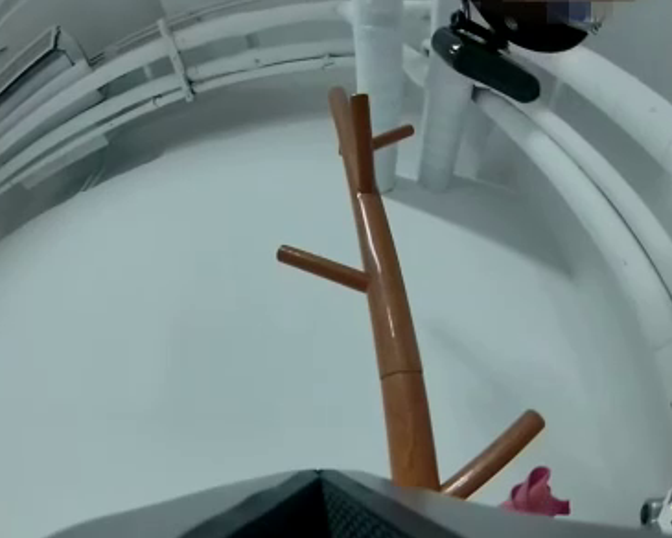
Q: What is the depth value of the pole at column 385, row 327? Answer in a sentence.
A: The pole at column 385, row 327 has a depth from the camera of 20.6cm.
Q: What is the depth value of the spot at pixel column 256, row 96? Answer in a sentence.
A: The spot at pixel column 256, row 96 has a depth from the camera of 179.2cm.
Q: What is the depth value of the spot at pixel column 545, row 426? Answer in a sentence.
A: The spot at pixel column 545, row 426 has a depth from the camera of 46.5cm.
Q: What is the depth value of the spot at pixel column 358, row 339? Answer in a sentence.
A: The spot at pixel column 358, row 339 has a depth from the camera of 62.3cm.
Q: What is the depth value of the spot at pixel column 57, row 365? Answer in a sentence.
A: The spot at pixel column 57, row 365 has a depth from the camera of 61.8cm.
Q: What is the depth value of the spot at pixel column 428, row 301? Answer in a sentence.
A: The spot at pixel column 428, row 301 has a depth from the camera of 68.4cm.
